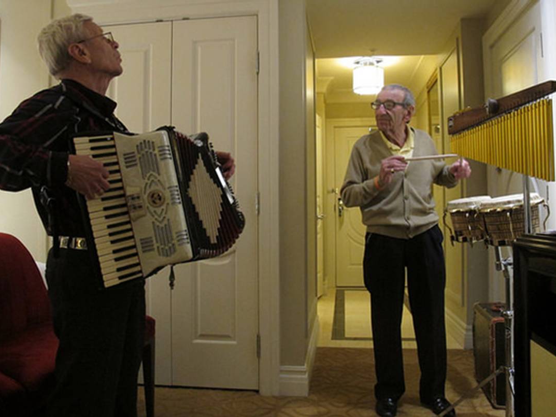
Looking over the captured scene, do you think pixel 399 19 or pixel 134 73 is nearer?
pixel 134 73

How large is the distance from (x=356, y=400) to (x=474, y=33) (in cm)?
251

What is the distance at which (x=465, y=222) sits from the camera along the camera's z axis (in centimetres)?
183

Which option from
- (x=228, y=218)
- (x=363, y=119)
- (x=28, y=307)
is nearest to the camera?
(x=228, y=218)

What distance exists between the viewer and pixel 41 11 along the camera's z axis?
2709 millimetres

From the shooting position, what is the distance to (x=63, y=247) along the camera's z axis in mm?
1120

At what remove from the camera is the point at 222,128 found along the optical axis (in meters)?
2.44

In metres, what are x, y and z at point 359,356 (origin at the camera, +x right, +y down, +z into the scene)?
(0.54, 0.99, 3.03)

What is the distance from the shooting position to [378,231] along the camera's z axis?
2116mm

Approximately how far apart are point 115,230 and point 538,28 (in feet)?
7.53

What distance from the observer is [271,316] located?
235cm

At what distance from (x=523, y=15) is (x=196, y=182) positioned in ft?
7.26

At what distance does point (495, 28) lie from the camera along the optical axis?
2.86 meters

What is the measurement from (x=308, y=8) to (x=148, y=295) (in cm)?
206

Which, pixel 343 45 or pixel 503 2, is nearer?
pixel 503 2

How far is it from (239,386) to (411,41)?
2.83 m

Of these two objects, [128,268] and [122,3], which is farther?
[122,3]

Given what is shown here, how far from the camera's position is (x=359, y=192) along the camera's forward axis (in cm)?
207

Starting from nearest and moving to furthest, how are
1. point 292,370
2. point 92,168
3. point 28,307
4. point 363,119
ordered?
point 92,168, point 28,307, point 292,370, point 363,119

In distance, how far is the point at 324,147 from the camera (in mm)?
5945

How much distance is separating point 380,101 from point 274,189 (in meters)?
0.68

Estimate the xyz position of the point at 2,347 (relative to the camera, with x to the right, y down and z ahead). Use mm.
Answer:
(-997, 504, 1617)

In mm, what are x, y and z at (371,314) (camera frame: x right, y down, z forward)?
(445, 505, 2163)
